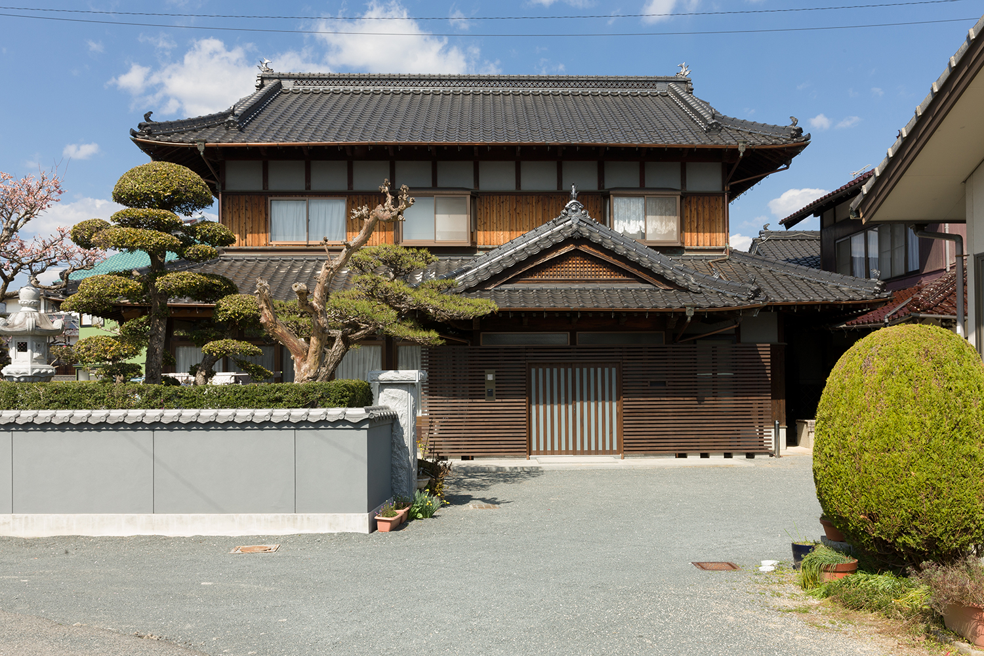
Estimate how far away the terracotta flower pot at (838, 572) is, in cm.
541.8
